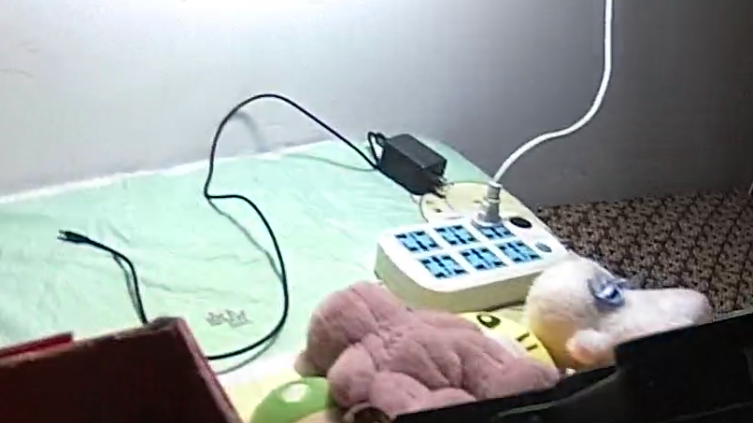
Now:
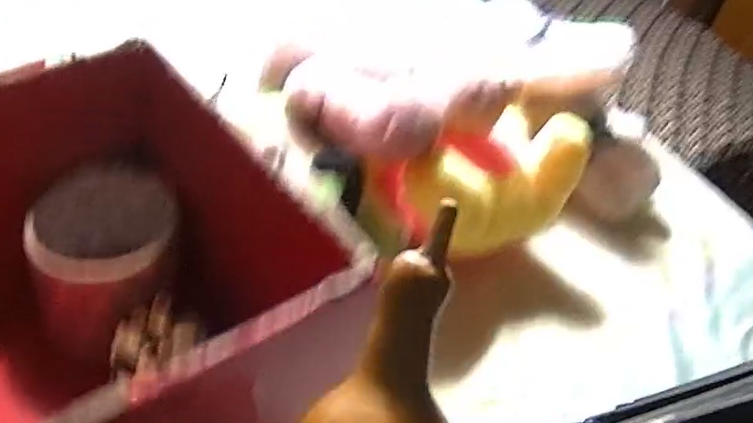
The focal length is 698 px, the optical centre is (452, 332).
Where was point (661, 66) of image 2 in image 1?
[747, 262]
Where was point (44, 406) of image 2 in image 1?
out of view
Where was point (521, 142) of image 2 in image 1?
out of view
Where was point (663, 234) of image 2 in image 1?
out of view
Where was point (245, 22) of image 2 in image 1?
[310, 247]
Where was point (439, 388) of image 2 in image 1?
out of view
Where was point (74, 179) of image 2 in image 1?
out of view
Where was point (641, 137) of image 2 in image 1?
hidden
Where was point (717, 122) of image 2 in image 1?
out of view
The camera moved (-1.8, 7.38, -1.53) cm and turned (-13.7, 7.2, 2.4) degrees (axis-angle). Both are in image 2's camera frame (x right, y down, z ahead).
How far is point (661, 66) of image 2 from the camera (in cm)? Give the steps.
Same point in image 1: (747, 262)
Lens distortion: too large to triangulate
Depth ≈ 109.4 cm
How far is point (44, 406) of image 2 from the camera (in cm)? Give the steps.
Same point in image 1: out of view, so can't triangulate
Depth ≈ 29.3 cm
